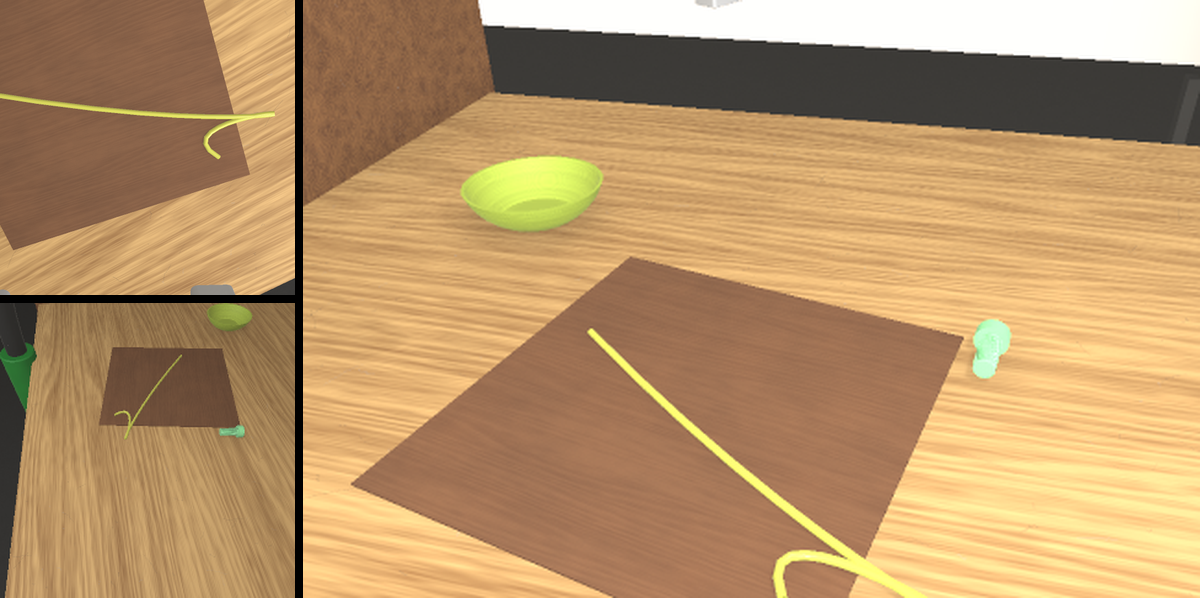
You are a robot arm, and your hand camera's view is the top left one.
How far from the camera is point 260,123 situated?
0.375 metres

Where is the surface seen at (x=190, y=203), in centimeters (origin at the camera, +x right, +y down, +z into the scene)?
(5.1, 6.6, 39.9)

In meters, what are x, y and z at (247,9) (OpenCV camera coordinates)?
(0.100, -0.138, 0.341)

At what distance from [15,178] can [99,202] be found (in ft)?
0.328

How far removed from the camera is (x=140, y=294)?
43.1 cm

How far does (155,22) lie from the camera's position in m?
0.338

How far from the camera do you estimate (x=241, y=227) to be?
411 mm

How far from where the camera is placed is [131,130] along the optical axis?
1.208ft

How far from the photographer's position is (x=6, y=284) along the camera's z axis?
0.418 metres

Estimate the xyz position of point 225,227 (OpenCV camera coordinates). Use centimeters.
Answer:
(9.4, 9.7, 41.0)

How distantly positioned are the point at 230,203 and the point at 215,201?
0.018 metres

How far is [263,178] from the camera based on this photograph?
0.394m

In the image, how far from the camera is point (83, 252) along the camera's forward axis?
0.410m

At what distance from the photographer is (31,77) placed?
346mm
